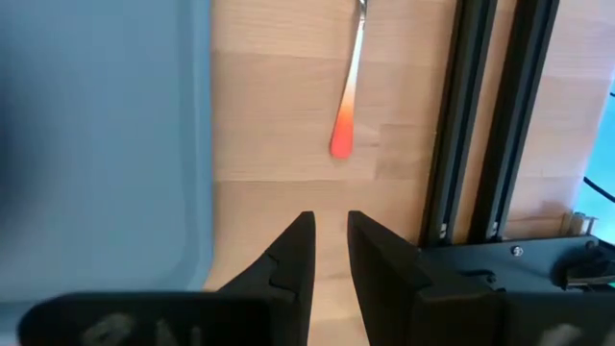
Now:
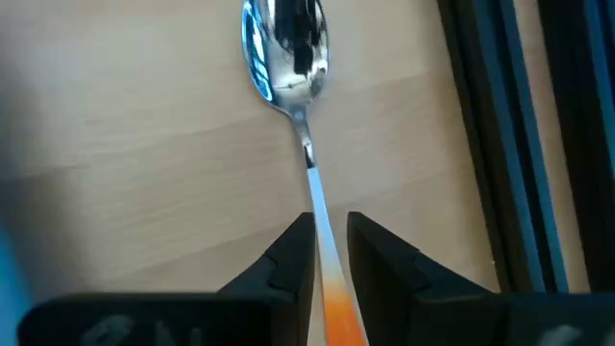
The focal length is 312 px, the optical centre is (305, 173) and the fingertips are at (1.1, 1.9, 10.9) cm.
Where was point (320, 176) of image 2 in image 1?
[362, 39]
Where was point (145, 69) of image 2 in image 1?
out of view
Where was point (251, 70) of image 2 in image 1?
out of view
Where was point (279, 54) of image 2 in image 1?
out of view
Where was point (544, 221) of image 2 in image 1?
[468, 120]
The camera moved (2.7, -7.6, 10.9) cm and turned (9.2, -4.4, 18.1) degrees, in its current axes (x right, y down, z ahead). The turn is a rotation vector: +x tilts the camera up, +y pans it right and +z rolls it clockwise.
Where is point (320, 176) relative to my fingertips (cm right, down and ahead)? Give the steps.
Match in image 1: (362, 39)
Lens distortion: small
Without the rotation = (362, 39) rotated by (-9.2, 4.4, -18.1) degrees = (348, 79)
Parallax in y = 79 - 176 = -97 px
Pixels from centre = 79 - 173 = -94 px
Depth = (focal length * move down - pixels from centre * move ahead) / parallax = (312 * (-7.6) - (-94) * 10.9) / (-97) = (-2371.2 - (-1024.6)) / (-97) = -1346.6 / (-97) = 13.9 cm
Right of the camera = (x - centre x) * depth / focal length = (320 - 305) * 13.9 / 312 = 0.7 cm
Down from the camera = (y - centre y) * depth / focal length = (176 - 173) * 13.9 / 312 = 0.1 cm
From the fingertips = (right, down, depth) - fingertips = (0.7, 0.1, 13.9) - (1.1, 1.9, 10.9) = (-0.4, -1.8, 3.0) cm
Between the fingers? no
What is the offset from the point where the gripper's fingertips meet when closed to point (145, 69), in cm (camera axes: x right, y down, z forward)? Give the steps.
Match in image 1: out of view, so can't triangulate
Depth: about 12.6 cm
Right of the camera = (x - centre x) * depth / focal length = (145 - 305) * 12.6 / 312 = -6.5 cm
Down from the camera = (y - centre y) * depth / focal length = (69 - 173) * 12.6 / 312 = -4.2 cm
From the fingertips = (right, down, depth) - fingertips = (-6.5, -4.2, 12.6) - (1.1, 1.9, 10.9) = (-7.6, -6.1, 1.7) cm
Between the fingers? no
